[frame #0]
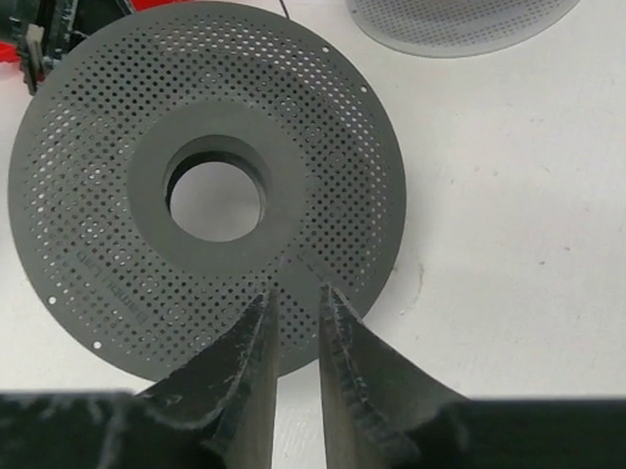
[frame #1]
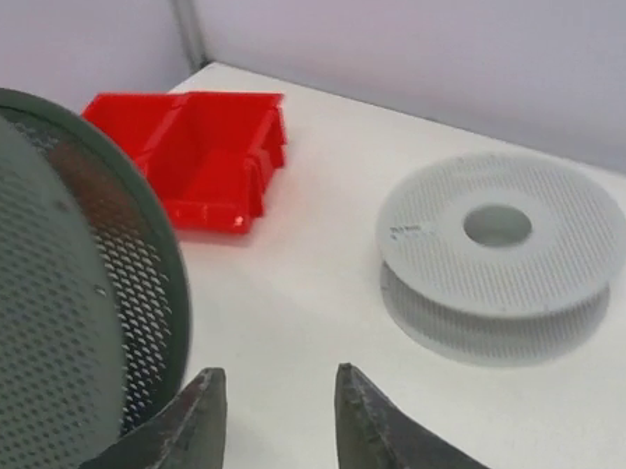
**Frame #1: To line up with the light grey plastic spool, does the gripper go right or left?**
Right

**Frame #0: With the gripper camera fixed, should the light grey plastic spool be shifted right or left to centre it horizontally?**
Left

